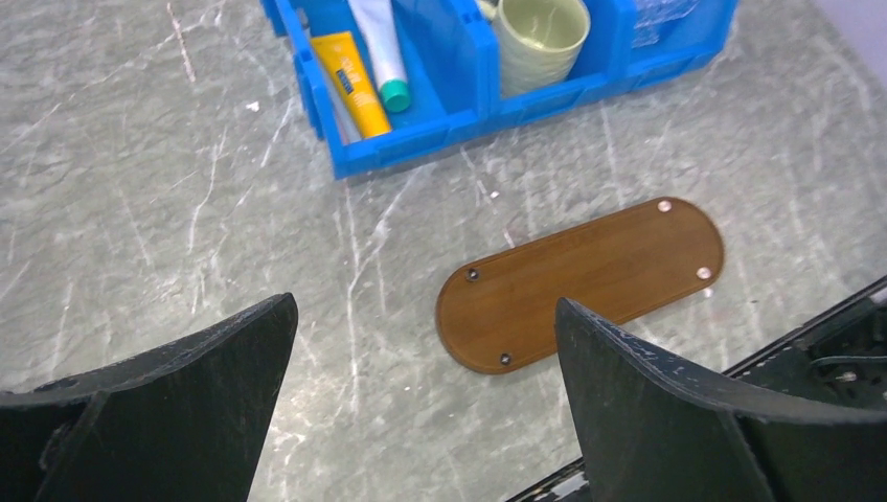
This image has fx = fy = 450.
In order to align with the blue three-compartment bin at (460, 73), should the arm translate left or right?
right
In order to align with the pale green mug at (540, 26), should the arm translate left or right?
right
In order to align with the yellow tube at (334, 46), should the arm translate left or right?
left
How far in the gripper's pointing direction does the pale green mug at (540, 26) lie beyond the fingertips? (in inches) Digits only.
15.8
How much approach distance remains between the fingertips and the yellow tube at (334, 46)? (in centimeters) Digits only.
38.4
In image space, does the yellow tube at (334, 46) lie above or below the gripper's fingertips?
above
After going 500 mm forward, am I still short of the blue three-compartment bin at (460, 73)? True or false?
false
